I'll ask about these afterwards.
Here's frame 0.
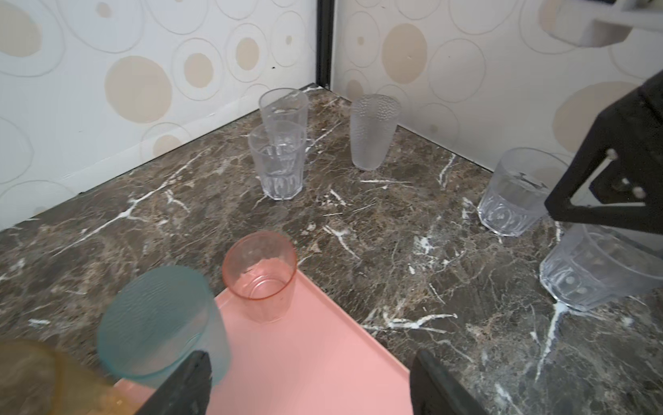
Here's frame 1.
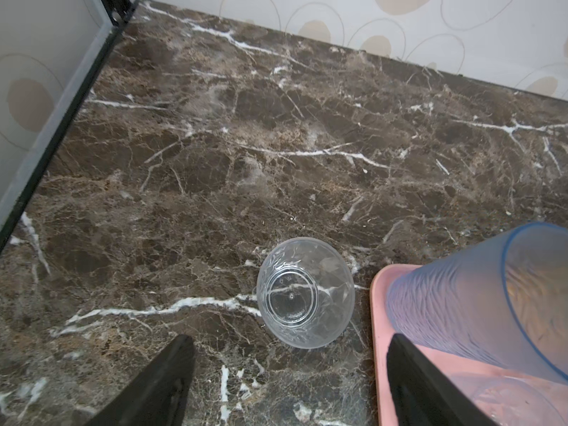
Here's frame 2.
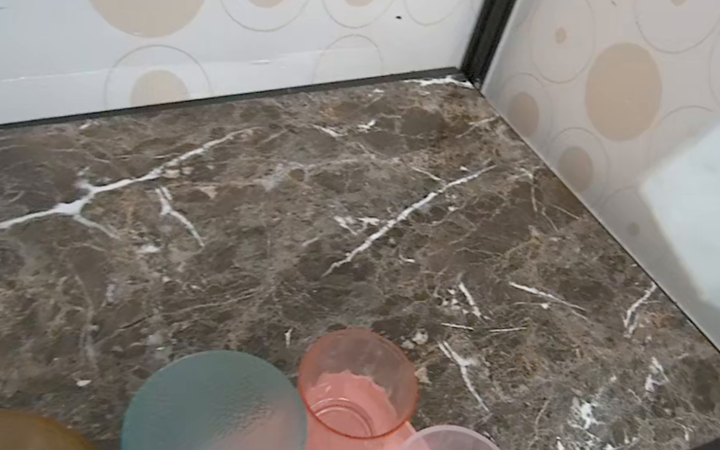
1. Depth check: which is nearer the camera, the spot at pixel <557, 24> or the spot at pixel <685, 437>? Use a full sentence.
Between the spot at pixel <557, 24> and the spot at pixel <685, 437>, the one closer to the camera is the spot at pixel <685, 437>.
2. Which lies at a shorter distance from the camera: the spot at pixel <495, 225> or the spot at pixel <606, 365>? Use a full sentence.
Looking at the spot at pixel <495, 225> and the spot at pixel <606, 365>, the camera sits closer to the spot at pixel <606, 365>.
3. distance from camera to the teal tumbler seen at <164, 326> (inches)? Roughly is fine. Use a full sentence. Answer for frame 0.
The teal tumbler seen at <164, 326> lies at roughly 7 inches from the camera.
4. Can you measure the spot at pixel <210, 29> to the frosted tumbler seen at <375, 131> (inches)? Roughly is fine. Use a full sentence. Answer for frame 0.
The direct distance between the spot at pixel <210, 29> and the frosted tumbler seen at <375, 131> works out to 14 inches.
